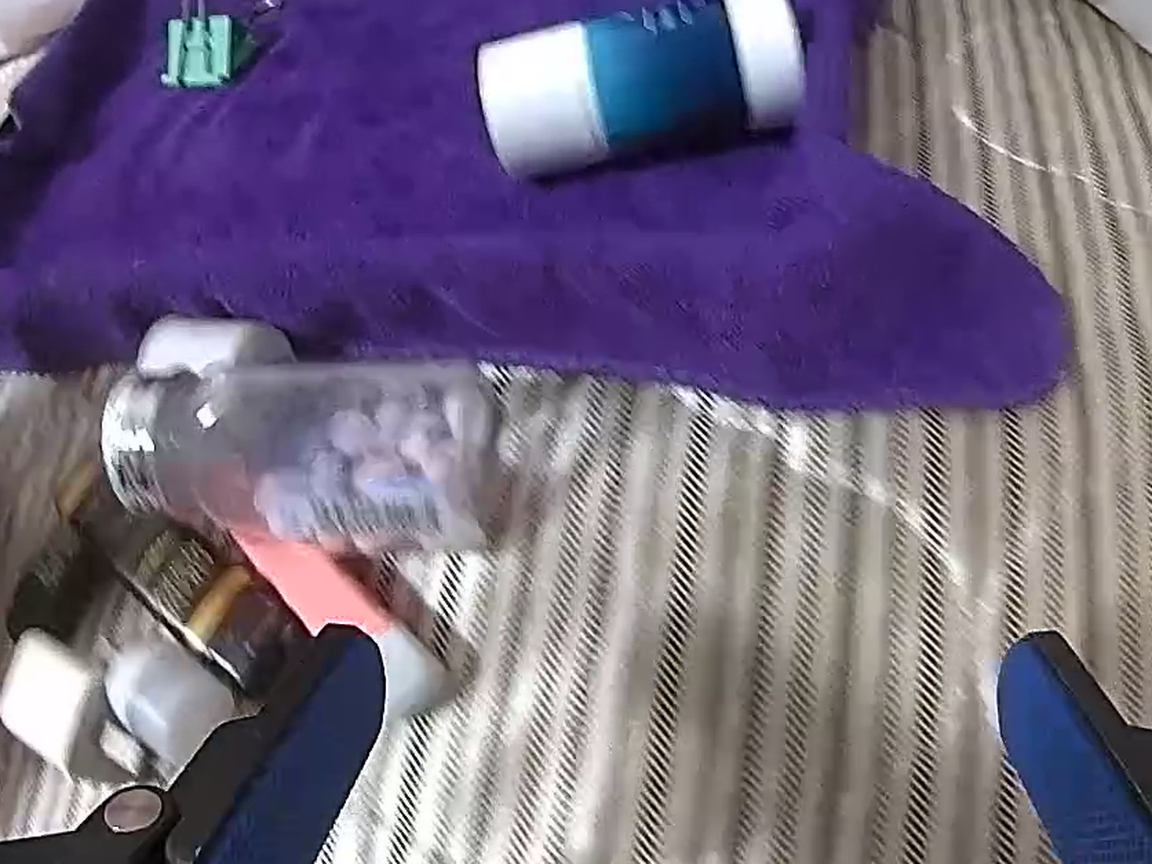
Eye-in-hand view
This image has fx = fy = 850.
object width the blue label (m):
0.033
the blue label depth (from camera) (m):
0.185
